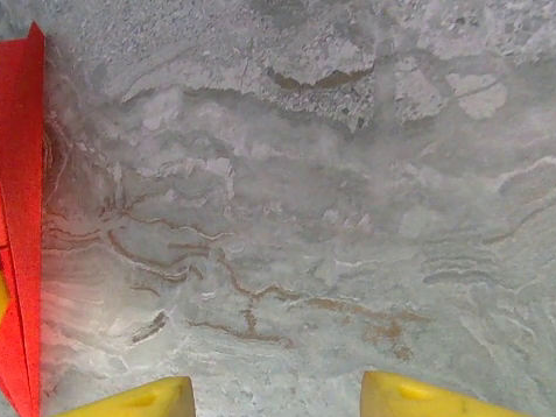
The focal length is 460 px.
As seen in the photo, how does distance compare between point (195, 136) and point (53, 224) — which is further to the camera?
point (53, 224)

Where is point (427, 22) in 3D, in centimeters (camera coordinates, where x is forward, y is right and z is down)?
(13.5, 4.4, -5.4)

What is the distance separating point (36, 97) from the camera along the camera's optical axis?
24.9 cm

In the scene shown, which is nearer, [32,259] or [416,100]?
[416,100]

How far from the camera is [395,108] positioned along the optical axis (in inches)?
5.44

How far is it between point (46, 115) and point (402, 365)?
0.219 m

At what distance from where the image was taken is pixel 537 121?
4.61 inches

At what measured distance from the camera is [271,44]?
16.5cm

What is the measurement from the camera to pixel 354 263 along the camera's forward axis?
14.1 centimetres

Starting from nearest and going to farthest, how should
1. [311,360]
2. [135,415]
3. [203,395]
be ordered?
1. [135,415]
2. [311,360]
3. [203,395]

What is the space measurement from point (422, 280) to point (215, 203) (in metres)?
0.082

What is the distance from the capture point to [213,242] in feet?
0.566

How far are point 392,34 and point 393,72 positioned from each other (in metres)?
0.012

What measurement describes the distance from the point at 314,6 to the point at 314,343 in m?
0.113

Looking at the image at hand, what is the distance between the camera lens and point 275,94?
0.163 m

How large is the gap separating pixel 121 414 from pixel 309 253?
0.088 m

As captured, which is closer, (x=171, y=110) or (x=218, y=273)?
(x=218, y=273)

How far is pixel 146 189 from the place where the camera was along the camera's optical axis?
7.71 inches

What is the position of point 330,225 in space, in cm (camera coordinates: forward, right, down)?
(14.7, 1.7, 0.6)

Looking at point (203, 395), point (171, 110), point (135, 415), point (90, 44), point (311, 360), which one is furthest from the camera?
point (90, 44)

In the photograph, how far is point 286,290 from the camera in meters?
0.154

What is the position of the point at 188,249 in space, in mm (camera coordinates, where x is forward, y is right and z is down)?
(180, -36, 16)

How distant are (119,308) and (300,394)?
95mm
